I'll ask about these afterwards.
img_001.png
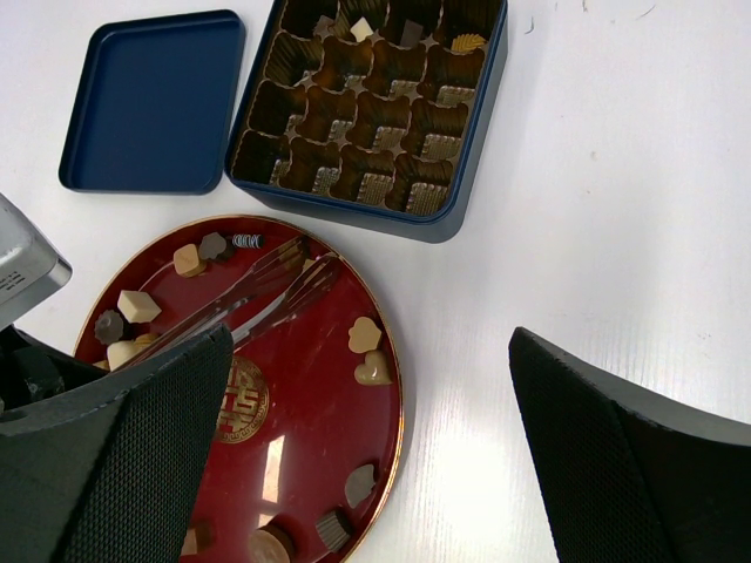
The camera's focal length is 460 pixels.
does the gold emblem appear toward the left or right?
left

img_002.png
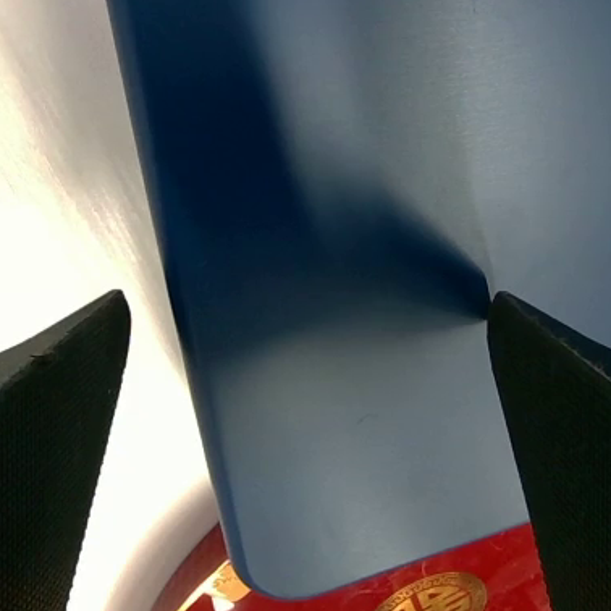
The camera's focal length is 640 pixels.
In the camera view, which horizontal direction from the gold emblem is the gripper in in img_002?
left

